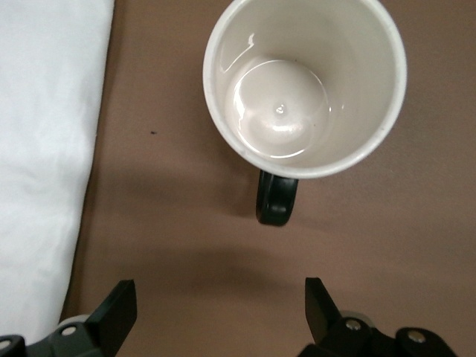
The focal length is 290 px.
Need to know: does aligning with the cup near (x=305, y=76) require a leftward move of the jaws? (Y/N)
N
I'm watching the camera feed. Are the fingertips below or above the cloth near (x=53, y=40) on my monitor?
In the image, the fingertips are below the cloth near (x=53, y=40).
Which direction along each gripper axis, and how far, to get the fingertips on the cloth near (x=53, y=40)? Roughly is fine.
The fingertips will meet the cloth near (x=53, y=40) after a gripper-frame move of 13 centimetres to the left, 16 centimetres up and 8 centimetres forward.
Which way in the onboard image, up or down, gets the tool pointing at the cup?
To aim directly at the cup, the end effector must shift, in its own camera frame, up.
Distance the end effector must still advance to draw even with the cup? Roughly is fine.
In the pointing direction, the distance still to close between the jaws and the cup is 6 centimetres.
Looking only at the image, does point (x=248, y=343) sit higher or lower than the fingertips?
In the image, point (x=248, y=343) appears lower than the fingertips.
